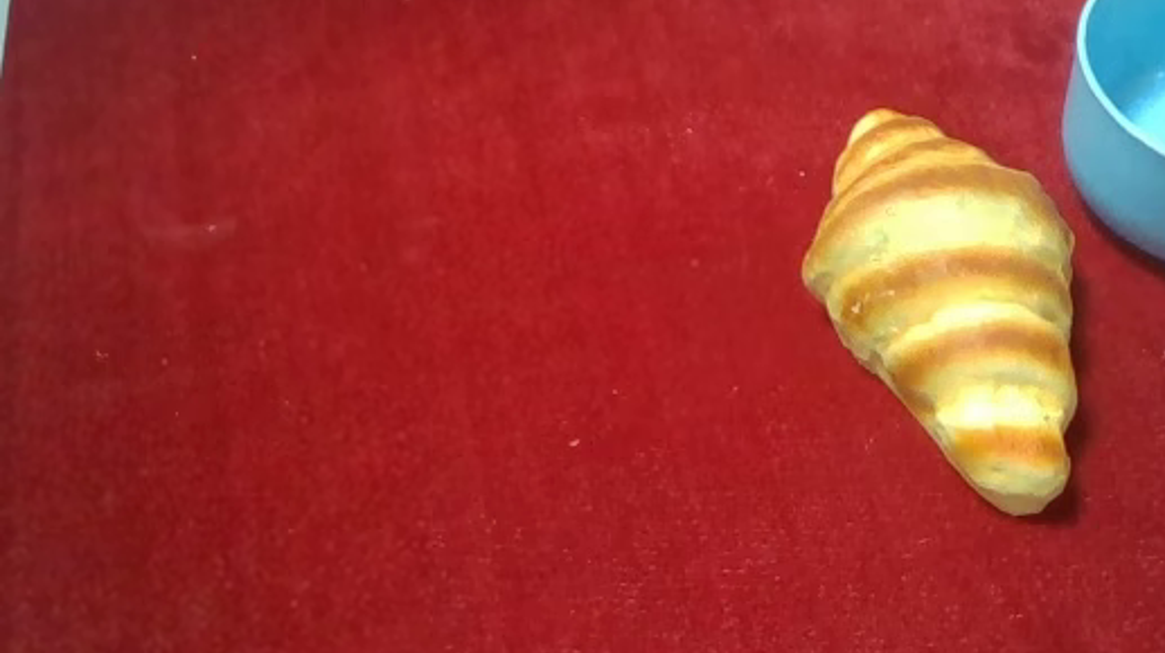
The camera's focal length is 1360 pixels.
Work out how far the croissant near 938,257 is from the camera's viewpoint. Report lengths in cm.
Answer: About 38.1 cm.
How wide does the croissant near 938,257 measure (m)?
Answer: About 0.070 m.
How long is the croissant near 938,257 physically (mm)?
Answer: About 108 mm.
